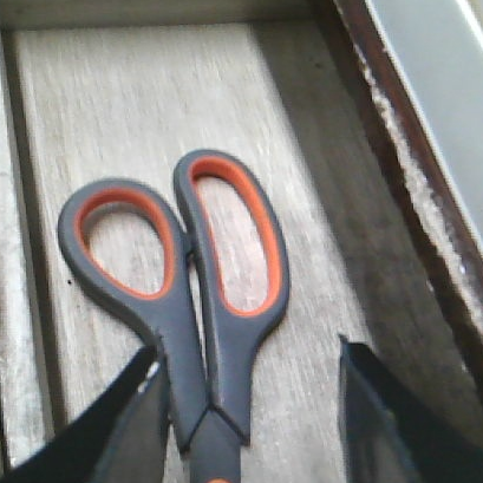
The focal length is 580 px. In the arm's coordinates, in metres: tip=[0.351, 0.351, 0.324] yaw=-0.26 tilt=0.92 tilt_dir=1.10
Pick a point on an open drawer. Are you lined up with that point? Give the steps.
Open drawer: pixel (325, 230)
Going straight down, the gripper lands at: (205, 445)
Error right in the picture ≈ 0.049 m
Error up in the picture ≈ 0.084 m
Picture right, in the arm's axes = (cos(yaw), sin(yaw)) = (cos(-0.26), sin(-0.26)) = (0.966, -0.257)
Picture up, in the arm's axes = (-sin(yaw), cos(yaw)) = (0.257, 0.966)
Move = error right × picture right + error up × picture up = 0.049 × (0.966, -0.257) + 0.084 × (0.257, 0.966) = (0.069, 0.069) m
Target = tip + move = (0.351, 0.351) + (0.069, 0.069) = (0.420, 0.420) m
Length of the move = √(0.069² + 0.069²) = 0.098 m
Lined up (within 0.02 m)? 0.098 ≥ 0.02, so no
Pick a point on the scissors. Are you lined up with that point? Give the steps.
Scissors: pixel (189, 312)
Going straight down, the gripper lands at: (205, 445)
Error right in the picture ≈ -0.006 m
Error up in the picture ≈ 0.042 m
Picture right, in the arm's axes = (cos(yaw), sin(yaw)) = (cos(-0.26), sin(-0.26)) = (0.966, -0.257)
Picture up, in the arm's axes = (-sin(yaw), cos(yaw)) = (0.257, 0.966)
Move = error right × picture right + error up × picture up = -0.006 × (0.966, -0.257) + 0.042 × (0.257, 0.966) = (0.005, 0.042) m
Target = tip + move = (0.351, 0.351) + (0.005, 0.042) = (0.356, 0.393) m
Length of the move = √(0.005² + 0.042²) = 0.042 m
Lined up (within 0.02 m)? 0.042 ≥ 0.02, so no
